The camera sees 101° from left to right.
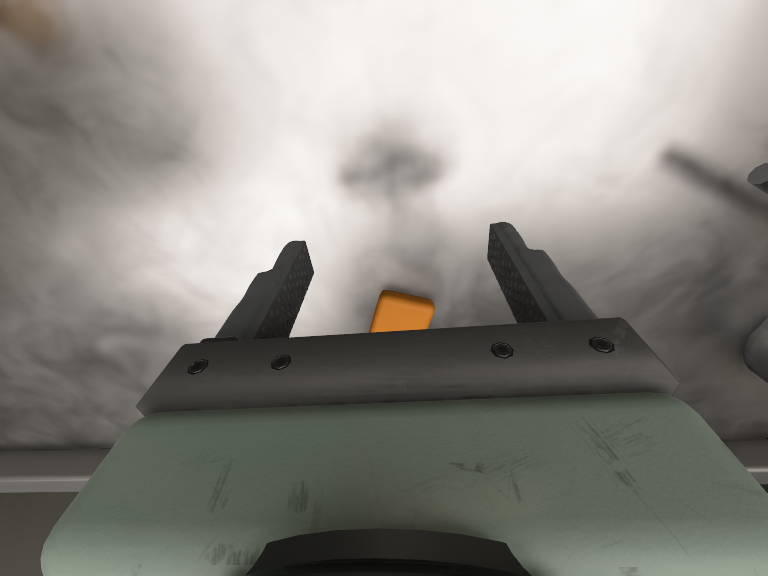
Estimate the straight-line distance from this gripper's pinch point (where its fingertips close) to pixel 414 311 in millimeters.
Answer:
117

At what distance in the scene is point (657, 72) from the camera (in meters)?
0.197

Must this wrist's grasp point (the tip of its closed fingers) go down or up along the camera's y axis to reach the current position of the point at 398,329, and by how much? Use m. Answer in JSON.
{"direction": "down", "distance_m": 0.057}

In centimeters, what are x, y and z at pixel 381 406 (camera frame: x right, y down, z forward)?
(0.0, 2.3, 6.2)

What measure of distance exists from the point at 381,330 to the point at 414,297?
1.64 inches

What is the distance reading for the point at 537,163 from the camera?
225 mm

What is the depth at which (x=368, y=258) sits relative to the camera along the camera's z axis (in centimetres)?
26.5

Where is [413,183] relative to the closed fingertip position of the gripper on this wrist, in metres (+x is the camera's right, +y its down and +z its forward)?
(0.015, -0.057, 0.070)

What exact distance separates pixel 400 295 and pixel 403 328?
0.031 metres

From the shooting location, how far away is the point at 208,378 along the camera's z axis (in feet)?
0.239

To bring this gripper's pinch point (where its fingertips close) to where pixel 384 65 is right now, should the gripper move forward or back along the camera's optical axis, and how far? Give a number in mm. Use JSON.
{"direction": "forward", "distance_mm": 33}

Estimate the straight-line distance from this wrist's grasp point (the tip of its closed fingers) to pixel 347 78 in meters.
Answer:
0.122

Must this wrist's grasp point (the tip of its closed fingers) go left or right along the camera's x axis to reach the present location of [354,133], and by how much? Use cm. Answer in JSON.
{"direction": "left", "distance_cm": 2.7}

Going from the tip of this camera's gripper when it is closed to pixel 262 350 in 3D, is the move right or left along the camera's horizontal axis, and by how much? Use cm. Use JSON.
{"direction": "left", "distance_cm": 3.7}

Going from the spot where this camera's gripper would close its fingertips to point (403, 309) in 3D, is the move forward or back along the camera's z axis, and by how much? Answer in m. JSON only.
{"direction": "forward", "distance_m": 0.108}

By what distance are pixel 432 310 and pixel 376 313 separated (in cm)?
4.8

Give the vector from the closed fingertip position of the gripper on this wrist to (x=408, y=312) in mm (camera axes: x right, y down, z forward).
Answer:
(14, 41, 109)

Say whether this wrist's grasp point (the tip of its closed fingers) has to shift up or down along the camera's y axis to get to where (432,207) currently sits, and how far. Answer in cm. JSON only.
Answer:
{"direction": "up", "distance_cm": 4.2}

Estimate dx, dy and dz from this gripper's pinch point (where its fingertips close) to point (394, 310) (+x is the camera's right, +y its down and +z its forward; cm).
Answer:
(0.2, 3.9, 10.8)

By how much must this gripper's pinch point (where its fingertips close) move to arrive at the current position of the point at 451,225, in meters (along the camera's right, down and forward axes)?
(0.046, -0.029, 0.087)
